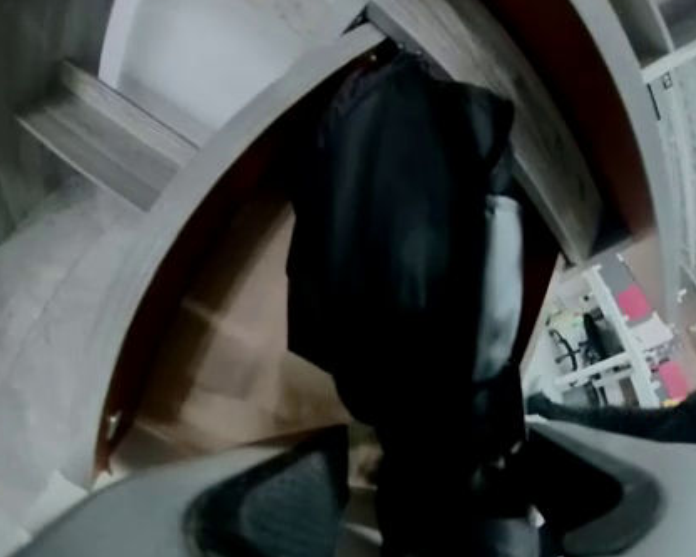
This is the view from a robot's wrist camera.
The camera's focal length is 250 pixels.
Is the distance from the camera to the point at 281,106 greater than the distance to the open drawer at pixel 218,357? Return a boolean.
false
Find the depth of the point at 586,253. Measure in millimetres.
126 mm
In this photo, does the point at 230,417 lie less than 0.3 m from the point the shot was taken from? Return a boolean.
true
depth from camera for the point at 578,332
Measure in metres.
2.076 m
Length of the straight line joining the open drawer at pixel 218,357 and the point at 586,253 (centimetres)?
23.7 cm
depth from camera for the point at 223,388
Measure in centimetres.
12.0 cm
